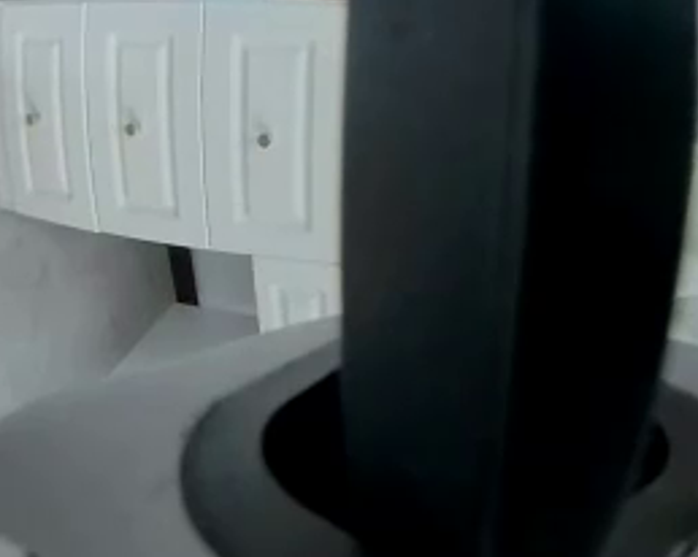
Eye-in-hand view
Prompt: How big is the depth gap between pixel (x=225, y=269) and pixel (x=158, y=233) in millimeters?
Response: approx. 762 mm

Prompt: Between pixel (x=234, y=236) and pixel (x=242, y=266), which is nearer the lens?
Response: pixel (x=234, y=236)

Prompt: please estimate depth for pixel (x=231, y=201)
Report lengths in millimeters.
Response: approx. 639 mm

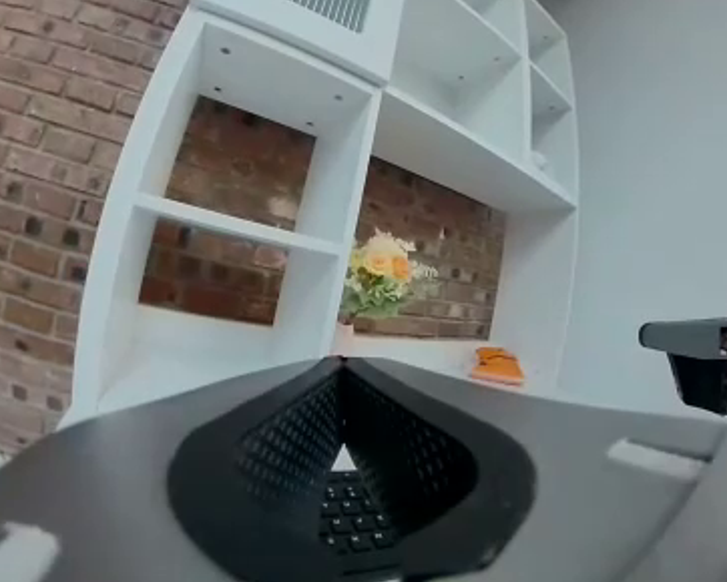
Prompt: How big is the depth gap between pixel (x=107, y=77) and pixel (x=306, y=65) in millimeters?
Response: approx. 71 mm

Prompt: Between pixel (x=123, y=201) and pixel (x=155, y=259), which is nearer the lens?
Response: pixel (x=123, y=201)

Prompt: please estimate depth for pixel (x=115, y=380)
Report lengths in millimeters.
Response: approx. 334 mm

